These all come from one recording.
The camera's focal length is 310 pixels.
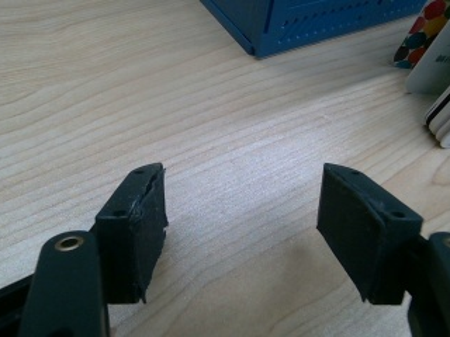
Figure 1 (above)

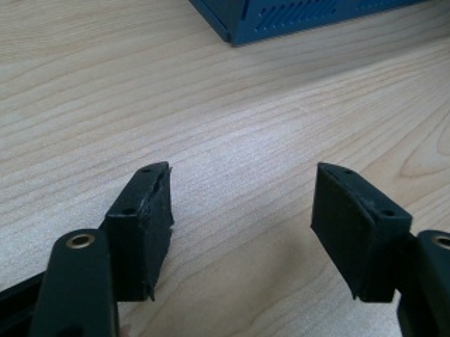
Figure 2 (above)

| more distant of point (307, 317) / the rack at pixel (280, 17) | The rack at pixel (280, 17). |
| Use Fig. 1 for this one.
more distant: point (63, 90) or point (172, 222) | Point (63, 90). |
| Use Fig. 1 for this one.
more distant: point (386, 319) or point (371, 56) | Point (371, 56). |
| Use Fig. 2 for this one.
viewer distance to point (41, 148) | 11.4 centimeters. |
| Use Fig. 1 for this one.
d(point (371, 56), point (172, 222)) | 15.6 centimeters. |
